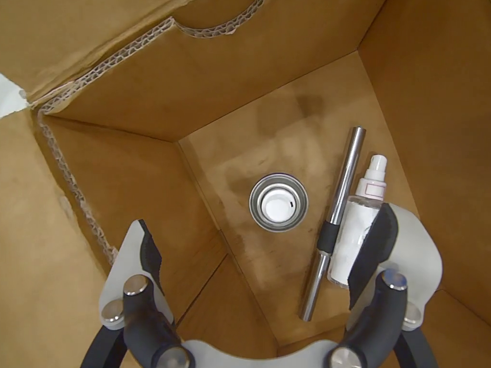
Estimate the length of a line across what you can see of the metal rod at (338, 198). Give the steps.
Real size ~ 22.9 cm
Endpoints: (303, 320), (360, 126)
Size in pixels = sqrt((360 - 303)**2 + (320 - 126)**2) = 202 px
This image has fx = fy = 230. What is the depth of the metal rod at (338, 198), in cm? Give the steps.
Depth = focal length * real size / size in pixels = 230 * 22.9 / 202 = 26.1 cm
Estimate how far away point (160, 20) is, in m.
0.104
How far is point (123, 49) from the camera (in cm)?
10.9
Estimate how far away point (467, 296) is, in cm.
21.4
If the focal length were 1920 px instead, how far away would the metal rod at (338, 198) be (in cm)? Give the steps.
Depth = focal length * real size / size in pixels = 1920 * 22.9 / 202 = 217.7 cm
